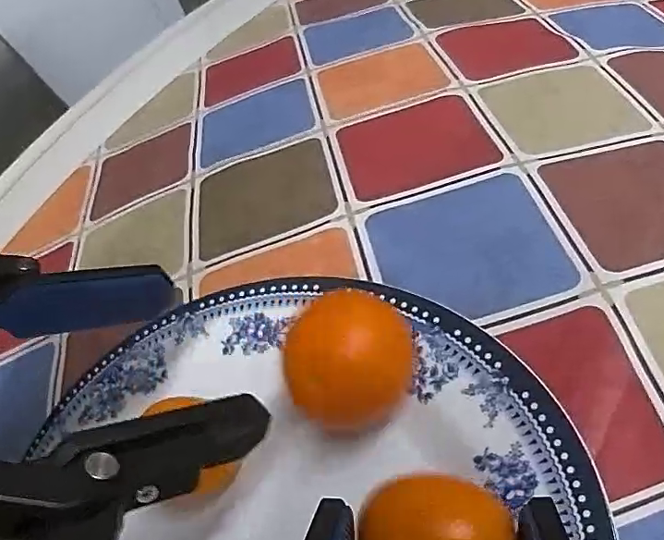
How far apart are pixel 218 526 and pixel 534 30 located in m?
0.32

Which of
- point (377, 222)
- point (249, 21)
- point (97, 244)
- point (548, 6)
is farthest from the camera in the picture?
point (249, 21)

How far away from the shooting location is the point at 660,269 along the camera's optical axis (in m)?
0.18

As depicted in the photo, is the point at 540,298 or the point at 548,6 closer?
the point at 540,298

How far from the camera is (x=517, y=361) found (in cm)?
15.8

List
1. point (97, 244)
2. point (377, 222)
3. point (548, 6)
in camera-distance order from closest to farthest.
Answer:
point (377, 222) → point (97, 244) → point (548, 6)

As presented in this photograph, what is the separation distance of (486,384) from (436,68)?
0.21m

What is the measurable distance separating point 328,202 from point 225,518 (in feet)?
0.47

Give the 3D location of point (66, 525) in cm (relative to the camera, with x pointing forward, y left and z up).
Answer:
(9.3, 5.3, -4.5)

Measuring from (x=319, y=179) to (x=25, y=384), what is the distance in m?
0.17

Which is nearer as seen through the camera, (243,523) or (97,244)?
(243,523)

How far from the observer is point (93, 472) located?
0.10 meters

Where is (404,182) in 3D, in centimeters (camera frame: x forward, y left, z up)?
(24.8, -3.1, 3.9)

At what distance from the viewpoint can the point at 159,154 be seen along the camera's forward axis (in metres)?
0.34

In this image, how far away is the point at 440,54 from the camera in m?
0.32

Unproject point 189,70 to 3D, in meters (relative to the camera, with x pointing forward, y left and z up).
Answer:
(0.414, 0.113, 0.155)

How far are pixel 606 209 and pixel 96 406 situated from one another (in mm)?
213

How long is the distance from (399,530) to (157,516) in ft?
0.34

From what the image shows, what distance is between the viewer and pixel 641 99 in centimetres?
24.6

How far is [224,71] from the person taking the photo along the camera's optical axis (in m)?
0.39

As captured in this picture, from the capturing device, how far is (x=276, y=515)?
0.529 feet

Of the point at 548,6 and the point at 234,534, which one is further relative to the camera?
the point at 548,6

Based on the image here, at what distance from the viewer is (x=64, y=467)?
0.10 metres
